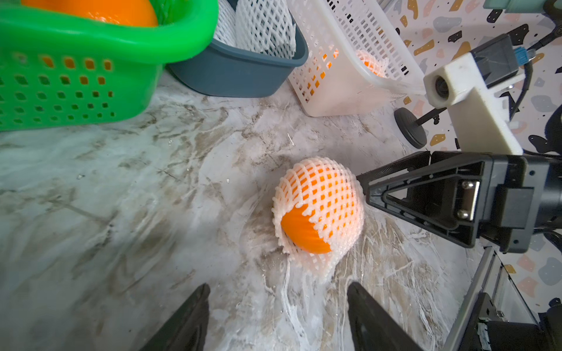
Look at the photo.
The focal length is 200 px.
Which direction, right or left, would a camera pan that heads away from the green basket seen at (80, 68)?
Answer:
Right.
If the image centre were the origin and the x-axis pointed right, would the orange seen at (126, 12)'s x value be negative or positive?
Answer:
Negative.
